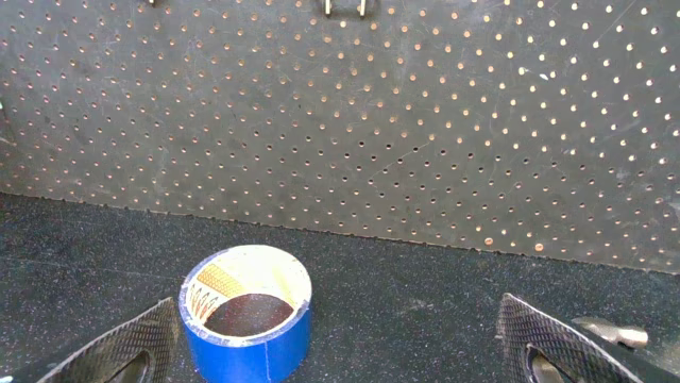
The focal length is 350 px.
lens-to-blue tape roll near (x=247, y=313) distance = 28.2 cm
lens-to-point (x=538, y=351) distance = 7.9 cm
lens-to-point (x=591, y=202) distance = 33.2 cm
